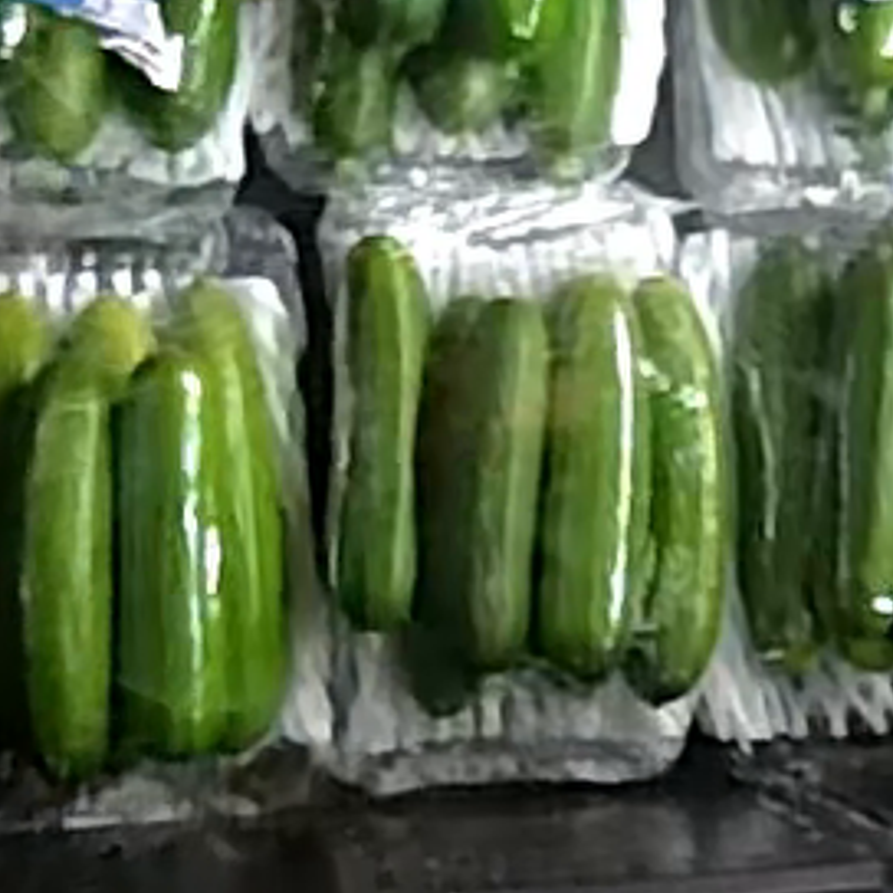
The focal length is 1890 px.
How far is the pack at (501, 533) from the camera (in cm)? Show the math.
Edge pixels: (531, 205), (531, 782)
True span ~ 16.5 cm
Span in the image = 782 - 205 = 577 px
Distance = focal length * true span / span in the image = 1890 * 16.5 / 577 = 54.0 cm
